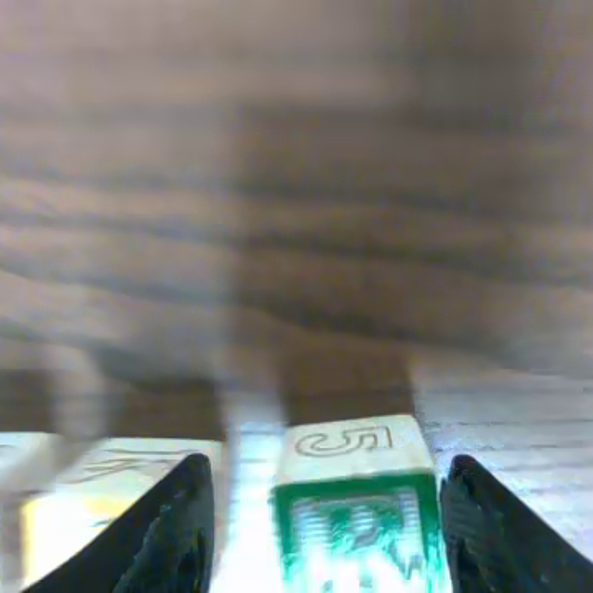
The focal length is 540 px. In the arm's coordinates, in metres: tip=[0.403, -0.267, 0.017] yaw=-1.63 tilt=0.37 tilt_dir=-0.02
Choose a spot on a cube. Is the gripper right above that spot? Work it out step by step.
Cube: pixel (354, 493)
Where the gripper would land: (318, 486)
Offset right in the picture: about 0.006 m
Offset up in the picture: about 0.002 m
Picture right, in the arm's axes = (cos(yaw), sin(yaw)) = (cos(-1.63), sin(-1.63)) = (-0.059, -0.998)
Picture up, in the arm's axes = (-sin(yaw), cos(yaw)) = (0.998, -0.059)
Move = offset right * picture right + offset up * picture up = 0.006 * (-0.059, -0.998) + 0.002 * (0.998, -0.059) = (0.002, -0.006) m
New position = tip + move = (0.403, -0.267) + (0.002, -0.006) = (0.405, -0.273) m
Distance to move = sqrt(0.002^2 + (-0.006)^2) = 0.006 m
Lined up (within 0.02 m)? 0.006 < 0.02, so yes
